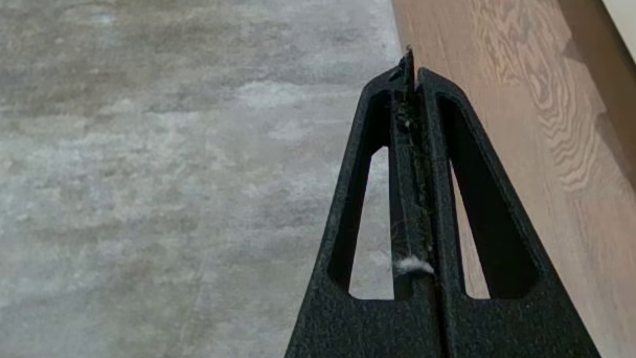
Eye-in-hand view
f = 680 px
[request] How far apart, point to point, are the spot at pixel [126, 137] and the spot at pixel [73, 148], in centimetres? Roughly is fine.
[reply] That's roughly 11 cm.
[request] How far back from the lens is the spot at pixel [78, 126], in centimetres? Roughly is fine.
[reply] Depth: 148 cm.
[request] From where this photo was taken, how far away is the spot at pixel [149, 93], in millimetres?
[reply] Roughly 1524 mm.
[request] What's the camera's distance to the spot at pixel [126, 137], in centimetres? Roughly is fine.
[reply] 145 cm or so.
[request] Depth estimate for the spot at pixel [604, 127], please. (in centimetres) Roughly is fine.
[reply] Roughly 143 cm from the viewpoint.
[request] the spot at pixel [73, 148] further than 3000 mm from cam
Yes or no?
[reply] no
